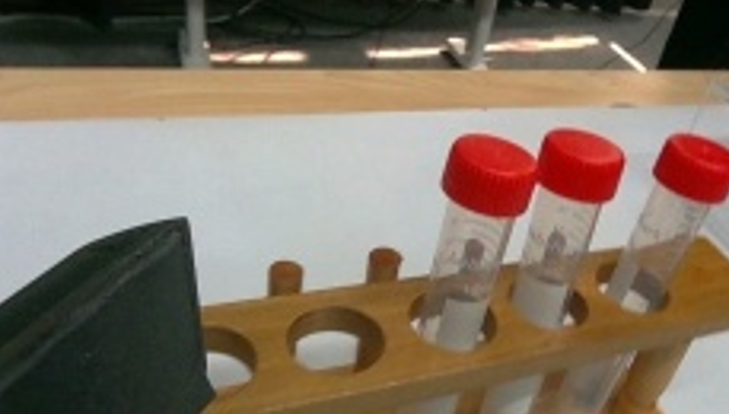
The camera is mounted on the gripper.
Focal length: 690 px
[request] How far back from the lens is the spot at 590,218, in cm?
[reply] 16.4 cm
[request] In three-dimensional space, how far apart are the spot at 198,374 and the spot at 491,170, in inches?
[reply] 3.2 in
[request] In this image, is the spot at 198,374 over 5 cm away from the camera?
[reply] yes
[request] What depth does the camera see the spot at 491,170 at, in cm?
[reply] 14.7 cm
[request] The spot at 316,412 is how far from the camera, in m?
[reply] 0.154 m
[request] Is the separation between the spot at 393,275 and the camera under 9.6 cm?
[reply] no
